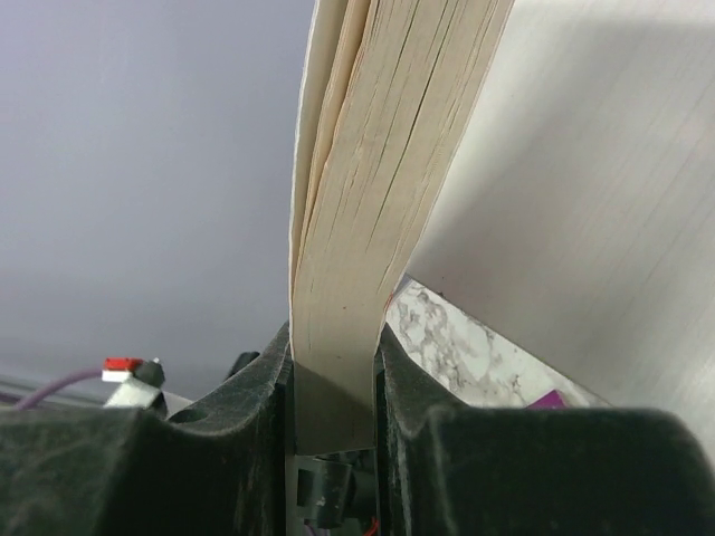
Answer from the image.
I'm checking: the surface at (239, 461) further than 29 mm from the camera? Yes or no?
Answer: yes
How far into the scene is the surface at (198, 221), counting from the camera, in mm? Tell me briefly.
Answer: The surface at (198, 221) sits about 599 mm away.
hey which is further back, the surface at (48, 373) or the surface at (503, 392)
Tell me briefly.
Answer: The surface at (48, 373) is deeper.
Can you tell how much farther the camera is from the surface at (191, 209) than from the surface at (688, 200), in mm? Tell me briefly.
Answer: The surface at (191, 209) is farther by 439 mm.
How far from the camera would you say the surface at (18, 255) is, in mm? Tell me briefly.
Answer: It's roughly 554 mm from the lens.
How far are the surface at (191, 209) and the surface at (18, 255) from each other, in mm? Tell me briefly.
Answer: Estimated: 223 mm.
